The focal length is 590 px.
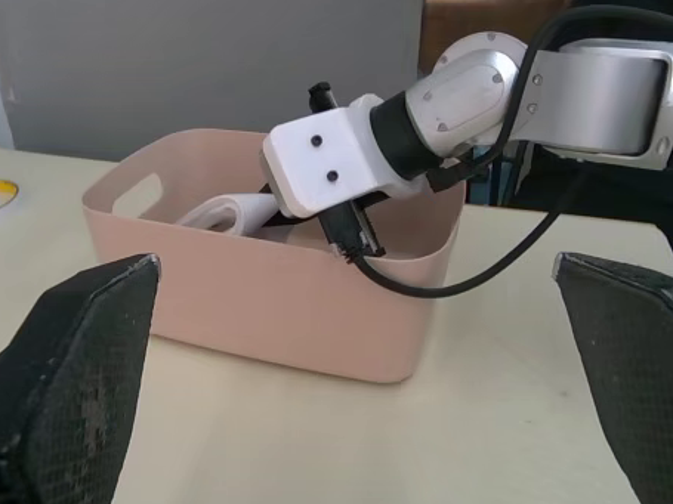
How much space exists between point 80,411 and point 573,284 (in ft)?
0.252

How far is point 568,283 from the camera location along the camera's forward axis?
10.1cm

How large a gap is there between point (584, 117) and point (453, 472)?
187mm

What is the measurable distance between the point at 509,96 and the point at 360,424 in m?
0.194

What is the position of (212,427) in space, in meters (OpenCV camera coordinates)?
(-0.071, 0.100, 0.336)

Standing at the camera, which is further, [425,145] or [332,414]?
[332,414]

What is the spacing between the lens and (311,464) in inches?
12.47

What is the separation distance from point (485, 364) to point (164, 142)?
28.8 centimetres

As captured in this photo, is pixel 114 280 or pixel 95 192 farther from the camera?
pixel 95 192

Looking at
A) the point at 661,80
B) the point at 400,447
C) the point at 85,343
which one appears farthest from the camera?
the point at 400,447

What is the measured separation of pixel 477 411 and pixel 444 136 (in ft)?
0.542

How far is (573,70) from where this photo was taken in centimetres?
25.8

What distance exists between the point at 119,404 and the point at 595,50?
0.826 ft

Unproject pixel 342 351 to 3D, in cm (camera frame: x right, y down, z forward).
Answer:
(0.3, 5.8, 35.0)

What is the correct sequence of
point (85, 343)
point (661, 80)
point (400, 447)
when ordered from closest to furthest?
point (85, 343)
point (661, 80)
point (400, 447)

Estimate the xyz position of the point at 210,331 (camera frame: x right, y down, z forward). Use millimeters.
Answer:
(-81, 51, 374)

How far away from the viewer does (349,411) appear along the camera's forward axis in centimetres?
34.6

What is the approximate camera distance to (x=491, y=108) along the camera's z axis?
0.861 ft

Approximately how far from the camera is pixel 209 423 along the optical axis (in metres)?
0.339

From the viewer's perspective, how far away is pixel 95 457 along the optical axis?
2.79 inches

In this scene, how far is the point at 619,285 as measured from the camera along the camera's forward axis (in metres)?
0.085

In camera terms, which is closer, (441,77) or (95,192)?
(441,77)

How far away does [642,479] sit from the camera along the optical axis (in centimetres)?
8.1
